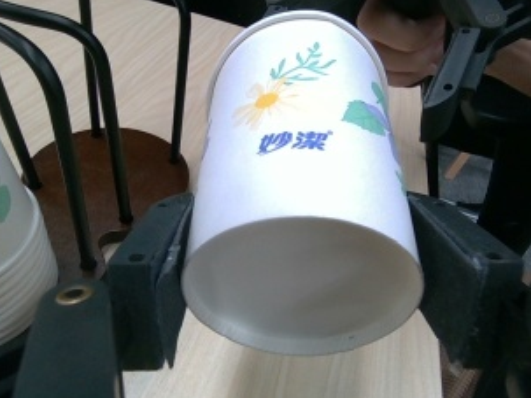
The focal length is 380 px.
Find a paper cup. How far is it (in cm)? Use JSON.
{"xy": [304, 281], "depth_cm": 7.4}
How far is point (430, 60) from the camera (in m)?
0.209
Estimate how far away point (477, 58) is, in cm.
14.1
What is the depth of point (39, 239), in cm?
16.6
